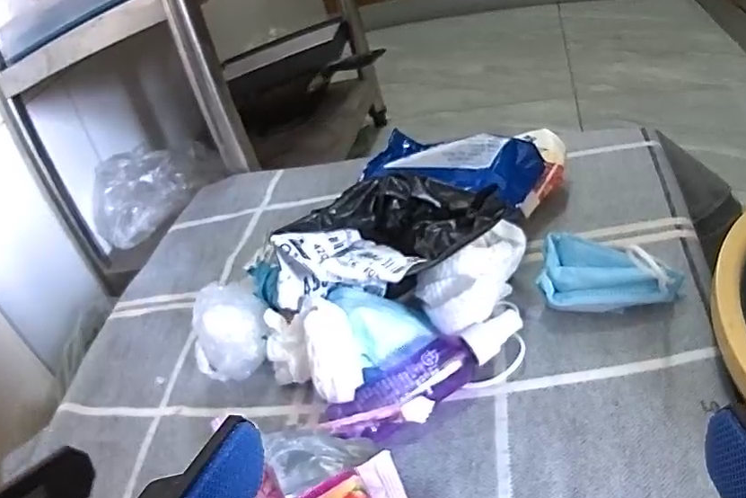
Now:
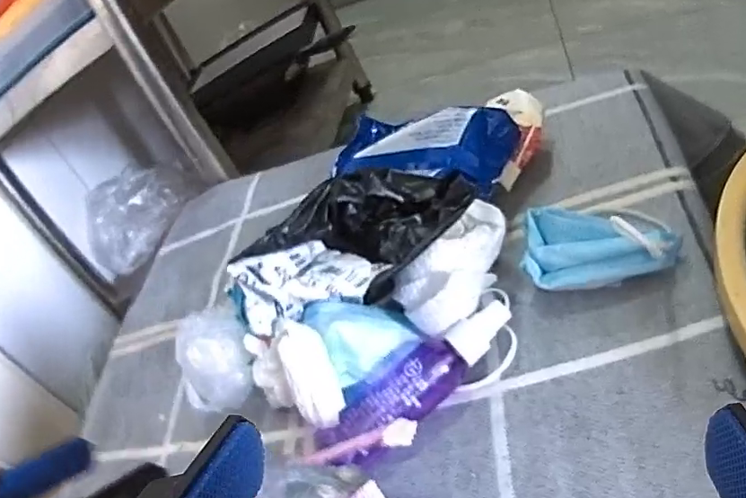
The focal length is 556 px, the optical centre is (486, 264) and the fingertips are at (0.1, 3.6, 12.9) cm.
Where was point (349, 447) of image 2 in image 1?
[363, 419]
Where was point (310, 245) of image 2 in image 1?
[347, 233]
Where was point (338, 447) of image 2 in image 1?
[353, 418]
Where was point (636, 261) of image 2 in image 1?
[642, 290]
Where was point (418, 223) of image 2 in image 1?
[453, 227]
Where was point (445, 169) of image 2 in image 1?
[477, 186]
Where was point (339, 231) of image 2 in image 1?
[378, 224]
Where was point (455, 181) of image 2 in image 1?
[492, 195]
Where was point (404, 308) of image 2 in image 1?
[425, 305]
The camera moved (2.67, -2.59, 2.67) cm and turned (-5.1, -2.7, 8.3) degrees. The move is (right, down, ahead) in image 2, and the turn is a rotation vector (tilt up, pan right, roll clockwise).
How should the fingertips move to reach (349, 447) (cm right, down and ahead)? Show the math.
Match in image 1: (363, 419)
Lens distortion: small
Corrected for the turn = (363, 419) rotated by (5.1, 2.7, -8.3) degrees = (412, 380)
Parallax in y = 380 − 447 = -67 px
Pixels from centre = 380 − 264 = 116 px
Depth = (focal length × move down − pixels from centre × move ahead) ÷ parallax = (556 × (-2.59) − 116 × 2.67) ÷ (-67) = (-1440.04 − 309.72) ÷ (-67) = -1749.76 ÷ (-67) = 26.1 cm
Right of the camera ≈ -6.8 cm
Down from the camera ≈ 9.1 cm
From the fingertips = (right, down, depth) − fingertips = (-6.8, 9.1, 26.1) − (0.1, 3.6, 12.9) = (-6.9, 5.5, 13.2) cm
Between the fingers? no
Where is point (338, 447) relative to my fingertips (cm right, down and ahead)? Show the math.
Match in image 1: (353, 418)
Lens distortion: large, but it has little effect on this depth
Corrected for the turn = (353, 418) rotated by (5.1, 2.7, -8.3) degrees = (402, 380)
Parallax in y = 380 − 447 = -67 px
Pixels from centre = 380 − 264 = 116 px
Depth = (focal length × move down − pixels from centre × move ahead) ÷ parallax = (556 × (-2.59) − 116 × 2.67) ÷ (-67) = (-1440.04 − 309.72) ÷ (-67) = -1749.76 ÷ (-67) = 26.1 cm
Right of the camera ≈ -7.4 cm
Down from the camera ≈ 9.1 cm
From the fingertips = (right, down, depth) − fingertips = (-7.4, 9.1, 26.1) − (0.1, 3.6, 12.9) = (-7.5, 5.5, 13.2) cm
Between the fingers? no
